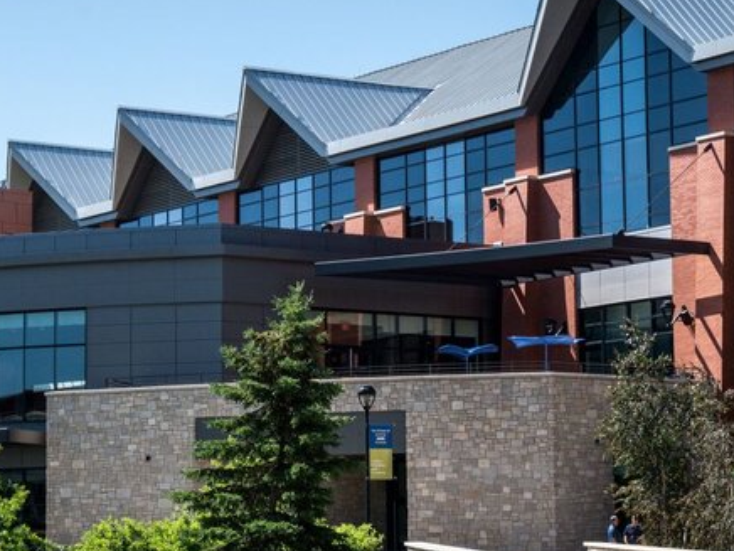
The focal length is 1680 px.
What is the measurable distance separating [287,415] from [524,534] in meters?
11.0

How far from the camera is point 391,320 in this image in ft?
164

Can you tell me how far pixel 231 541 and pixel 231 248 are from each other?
18800mm

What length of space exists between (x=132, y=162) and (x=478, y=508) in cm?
3227

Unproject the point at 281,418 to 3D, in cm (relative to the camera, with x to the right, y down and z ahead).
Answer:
(-157, 263, 3092)

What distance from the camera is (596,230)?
158 ft

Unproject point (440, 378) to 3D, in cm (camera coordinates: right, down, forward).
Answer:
(177, 250, 4121)

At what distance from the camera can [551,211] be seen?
49.4 m

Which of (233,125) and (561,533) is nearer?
(561,533)

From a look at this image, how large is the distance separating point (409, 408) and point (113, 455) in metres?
8.28

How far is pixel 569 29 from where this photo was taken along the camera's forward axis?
48.6 meters

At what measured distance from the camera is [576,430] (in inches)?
1607

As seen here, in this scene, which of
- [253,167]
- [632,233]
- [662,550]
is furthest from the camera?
[253,167]

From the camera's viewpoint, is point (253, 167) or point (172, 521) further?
point (253, 167)

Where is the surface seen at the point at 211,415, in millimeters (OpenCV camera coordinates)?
(-3960, 3547, 42661)

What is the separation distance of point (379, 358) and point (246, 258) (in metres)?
5.23

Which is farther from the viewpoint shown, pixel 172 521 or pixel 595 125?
pixel 595 125

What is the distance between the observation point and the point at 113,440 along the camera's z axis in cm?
4409

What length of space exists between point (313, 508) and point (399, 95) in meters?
32.6

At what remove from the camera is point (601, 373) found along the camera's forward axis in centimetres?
4375

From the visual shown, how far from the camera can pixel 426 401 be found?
41238 mm

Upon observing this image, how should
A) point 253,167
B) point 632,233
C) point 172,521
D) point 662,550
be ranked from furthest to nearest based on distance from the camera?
point 253,167 → point 632,233 → point 172,521 → point 662,550

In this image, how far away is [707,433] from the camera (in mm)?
39381
